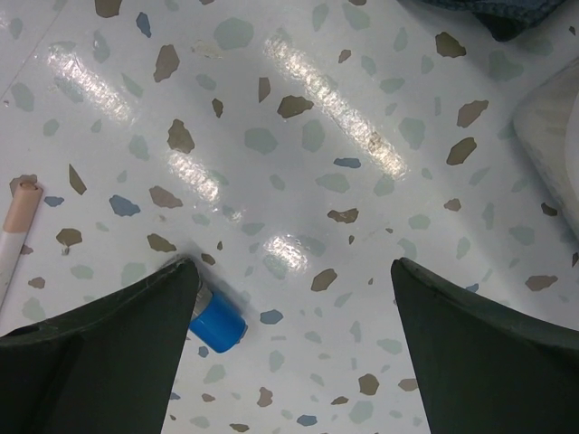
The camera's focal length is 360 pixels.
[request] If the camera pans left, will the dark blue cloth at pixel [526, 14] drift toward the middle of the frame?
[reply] no
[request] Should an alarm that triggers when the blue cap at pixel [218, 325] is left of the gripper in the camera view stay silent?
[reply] no
